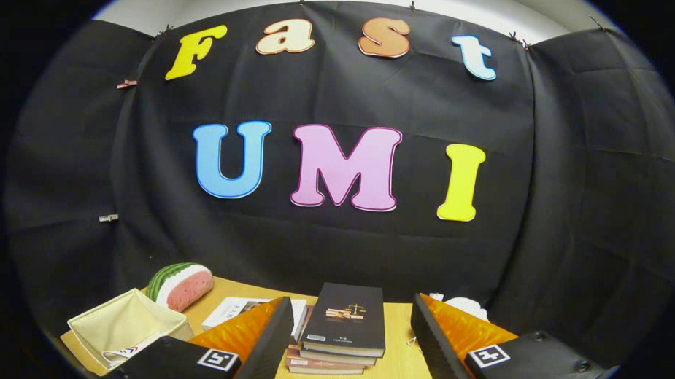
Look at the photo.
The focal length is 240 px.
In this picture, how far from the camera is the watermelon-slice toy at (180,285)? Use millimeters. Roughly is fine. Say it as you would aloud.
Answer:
five hundred thirty-one millimetres
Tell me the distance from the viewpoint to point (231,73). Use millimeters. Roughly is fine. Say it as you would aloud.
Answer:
eight hundred six millimetres
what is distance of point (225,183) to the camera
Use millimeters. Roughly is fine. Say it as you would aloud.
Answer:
eight hundred forty-nine millimetres
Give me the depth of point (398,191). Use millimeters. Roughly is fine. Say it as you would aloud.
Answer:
eight hundred ten millimetres
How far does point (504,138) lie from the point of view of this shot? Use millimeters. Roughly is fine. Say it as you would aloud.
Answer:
seven hundred seventy-two millimetres
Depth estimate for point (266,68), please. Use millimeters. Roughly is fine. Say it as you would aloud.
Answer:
seven hundred ninety-six millimetres
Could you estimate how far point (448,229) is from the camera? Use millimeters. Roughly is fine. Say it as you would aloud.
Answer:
eight hundred ten millimetres
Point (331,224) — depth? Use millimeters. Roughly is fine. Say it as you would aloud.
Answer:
eight hundred thirty-four millimetres
